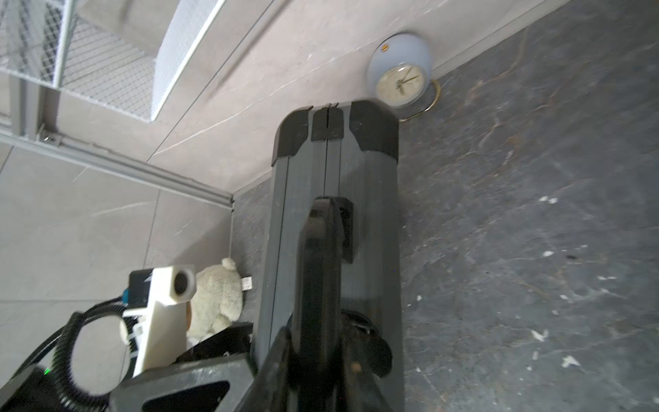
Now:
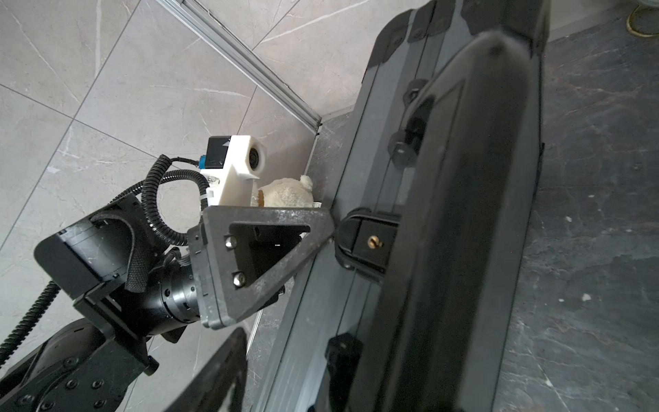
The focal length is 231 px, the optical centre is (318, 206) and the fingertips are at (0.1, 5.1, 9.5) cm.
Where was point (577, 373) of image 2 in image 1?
[428, 354]
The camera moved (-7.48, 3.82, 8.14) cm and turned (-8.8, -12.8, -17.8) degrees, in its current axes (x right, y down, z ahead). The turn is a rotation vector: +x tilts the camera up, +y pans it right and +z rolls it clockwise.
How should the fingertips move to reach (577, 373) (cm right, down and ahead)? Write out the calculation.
In image 1: (428, 354)
Lens distortion: small
With the camera's turn undone = (428, 354) rotated by (8.8, 12.8, 17.8) degrees = (435, 355)
Shift in x = 435 − 577 = -142 px
Pixels from centre = 435 − 318 = 117 px
Depth = (focal length × move right − pixels from centre × move ahead) ÷ shift = (231 × (-7.48) − 117 × 8.14) ÷ (-142) = (-1727.88 − 952.38) ÷ (-142) = -2680.26 ÷ (-142) = 18.9 cm
Right of the camera ≈ 21.2 cm
Down from the camera ≈ 12.7 cm
From the fingertips = (right, down, depth) − fingertips = (21.2, 12.7, 18.9) − (0.1, 5.1, 9.5) = (21.1, 7.6, 9.4) cm
Between the fingers? no
